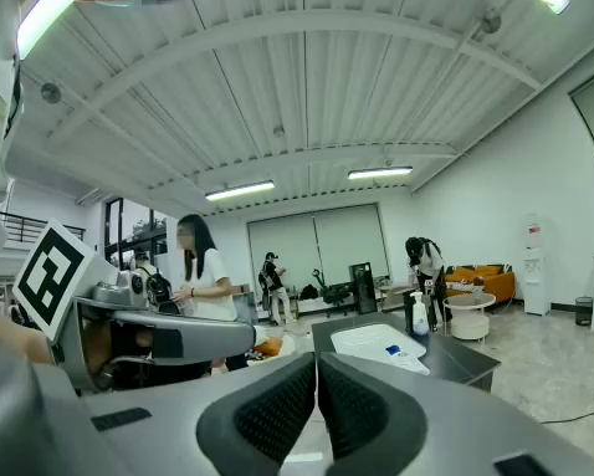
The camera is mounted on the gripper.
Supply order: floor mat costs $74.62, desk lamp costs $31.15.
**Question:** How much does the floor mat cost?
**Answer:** The floor mat costs $74.62.

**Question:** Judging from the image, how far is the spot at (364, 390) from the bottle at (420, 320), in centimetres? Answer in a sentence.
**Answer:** The spot at (364, 390) and the bottle at (420, 320) sit about 76 centimeters from each other.

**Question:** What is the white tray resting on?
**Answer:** A dark table

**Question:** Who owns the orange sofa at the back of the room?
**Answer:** I can't tell from the photo who owns the orange sofa.

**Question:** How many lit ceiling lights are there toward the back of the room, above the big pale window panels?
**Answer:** There are two lit ceiling lights toward the back of the room.

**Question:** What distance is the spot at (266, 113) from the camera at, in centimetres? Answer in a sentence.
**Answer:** The camera's distance to the spot at (266, 113) comes out to 213 centimeters.

